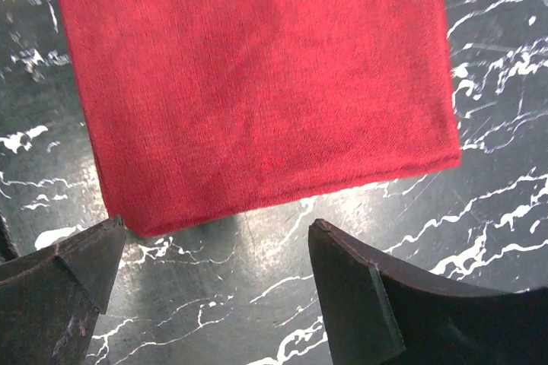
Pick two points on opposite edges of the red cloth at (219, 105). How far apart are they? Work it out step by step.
Actual size ≈ 25.3 cm
Edges: (86, 120), (450, 81)
Apparent size = √((450 - 86)² + (120 - 81)²) = 366 px
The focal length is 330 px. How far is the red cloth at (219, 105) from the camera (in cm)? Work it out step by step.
Depth = focal length × actual size / apparent size = 330 × 25.3 / 366 = 22.8 cm
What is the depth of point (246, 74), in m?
0.21
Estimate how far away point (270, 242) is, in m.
0.24
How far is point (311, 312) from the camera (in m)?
0.25
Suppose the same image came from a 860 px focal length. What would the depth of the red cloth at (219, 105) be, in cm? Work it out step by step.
Depth = focal length × actual size / apparent size = 860 × 25.3 / 366 = 59.4 cm
